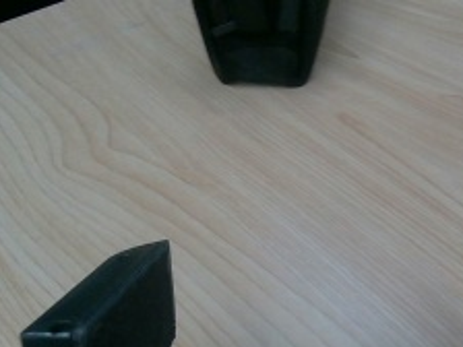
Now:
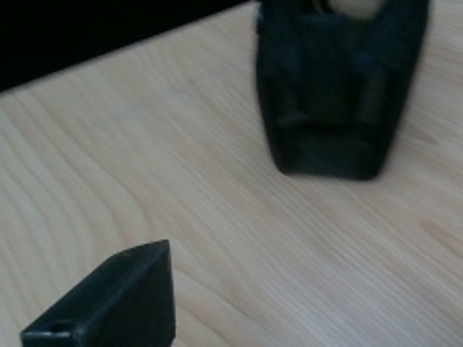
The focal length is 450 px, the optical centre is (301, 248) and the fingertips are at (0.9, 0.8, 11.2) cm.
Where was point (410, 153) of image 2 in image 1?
[333, 65]
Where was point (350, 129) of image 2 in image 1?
[275, 36]
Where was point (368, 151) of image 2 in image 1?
[294, 59]
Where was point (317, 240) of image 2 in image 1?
[253, 133]
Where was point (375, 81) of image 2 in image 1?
out of view
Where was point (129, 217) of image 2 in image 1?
[93, 121]
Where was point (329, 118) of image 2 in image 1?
[256, 25]
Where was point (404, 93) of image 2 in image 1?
[323, 8]
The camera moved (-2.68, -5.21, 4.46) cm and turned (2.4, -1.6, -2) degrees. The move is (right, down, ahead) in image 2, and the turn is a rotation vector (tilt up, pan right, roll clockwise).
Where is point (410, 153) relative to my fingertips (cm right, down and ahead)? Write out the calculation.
Match in image 1: (333, 65)
Lens distortion: small
Without the rotation = (333, 65) rotated by (-2.4, 1.6, 2) degrees = (351, 88)
Disparity in y = 88 − 153 = -65 px
Pixels from centre = 88 − 248 = -160 px
Depth = (focal length × move down − pixels from centre × move ahead) / disparity = (450 × (-5.21) − (-160) × 4.46) / (-65) = (-2344.5 − (-713.6)) / (-65) = -1630.9 / (-65) = 25.1 cm
Right of the camera = (x − centre x) × depth / focal length = (410 − 301) × 25.1 / 450 = 6.1 cm
Down from the camera = (y − centre y) × depth / focal length = (153 − 248) × 25.1 / 450 = -5.3 cm
Offset = (right, down, depth) − fingertips = (6.1, -5.3, 25.1) − (0.9, 0.8, 11.2) = (5.2, -6.1, 13.9) cm
Between the fingers? no
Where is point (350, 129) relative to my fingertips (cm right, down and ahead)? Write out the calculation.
Match in image 1: (275, 36)
Lens distortion: small
Without the rotation = (275, 36) rotated by (-2.4, 1.6, 2) degrees = (295, 58)
Disparity in y = 58 − 129 = -71 px
Pixels from centre = 58 − 248 = -190 px
Depth = (focal length × move down − pixels from centre × move ahead) / disparity = (450 × (-5.21) − (-190) × 4.46) / (-71) = (-2344.5 − (-847.4)) / (-71) = -1497.1 / (-71) = 21.1 cm
Right of the camera = (x − centre x) × depth / focal length = (350 − 301) × 21.1 / 450 = 2.3 cm
Down from the camera = (y − centre y) × depth / focal length = (129 − 248) × 21.1 / 450 = -5.6 cm
Offset = (right, down, depth) − fingertips = (2.3, -5.6, 21.1) − (0.9, 0.8, 11.2) = (1.4, -6.4, 9.9) cm
Between the fingers? no
